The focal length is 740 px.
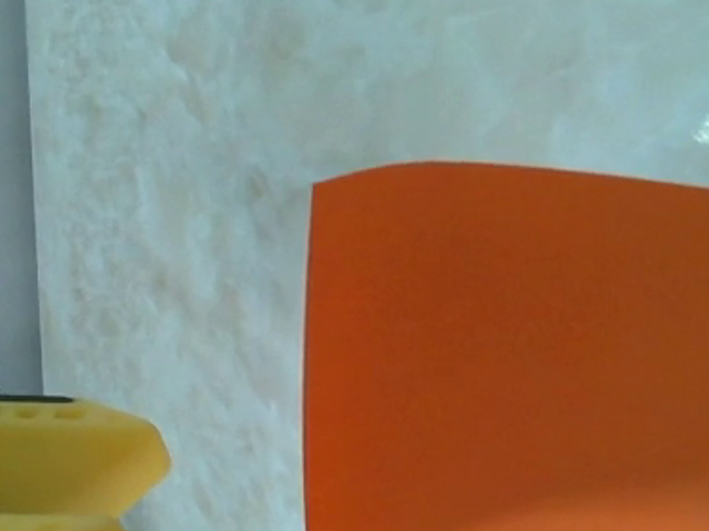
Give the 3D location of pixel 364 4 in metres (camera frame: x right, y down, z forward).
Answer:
(0.003, -0.075, 0.223)

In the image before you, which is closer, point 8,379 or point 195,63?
point 195,63

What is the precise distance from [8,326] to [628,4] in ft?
1.89

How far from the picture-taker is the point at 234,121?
0.29 meters

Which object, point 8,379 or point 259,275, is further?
point 8,379

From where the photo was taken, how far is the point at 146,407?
1.332 feet

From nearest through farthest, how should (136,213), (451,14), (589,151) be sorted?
(589,151), (451,14), (136,213)

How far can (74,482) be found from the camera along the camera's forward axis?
0.608ft

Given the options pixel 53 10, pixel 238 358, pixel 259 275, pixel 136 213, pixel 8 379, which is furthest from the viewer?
pixel 8 379

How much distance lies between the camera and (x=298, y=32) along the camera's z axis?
0.827 feet

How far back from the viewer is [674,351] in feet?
0.43

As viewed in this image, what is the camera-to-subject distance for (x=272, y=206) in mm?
275

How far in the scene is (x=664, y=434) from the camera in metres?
0.14

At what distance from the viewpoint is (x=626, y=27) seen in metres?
0.16

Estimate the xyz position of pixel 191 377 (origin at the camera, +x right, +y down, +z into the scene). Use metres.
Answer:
(-0.079, 0.054, 0.351)

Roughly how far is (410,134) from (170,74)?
0.17 metres

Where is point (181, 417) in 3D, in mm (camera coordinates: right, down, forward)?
(-87, 77, 365)

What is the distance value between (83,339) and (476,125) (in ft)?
1.26

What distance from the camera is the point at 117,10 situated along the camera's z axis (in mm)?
387

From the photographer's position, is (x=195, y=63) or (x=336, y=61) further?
(x=195, y=63)

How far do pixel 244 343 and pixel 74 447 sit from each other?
12.2 centimetres

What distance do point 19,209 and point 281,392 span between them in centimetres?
40.1

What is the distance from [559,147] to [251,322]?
0.16 m
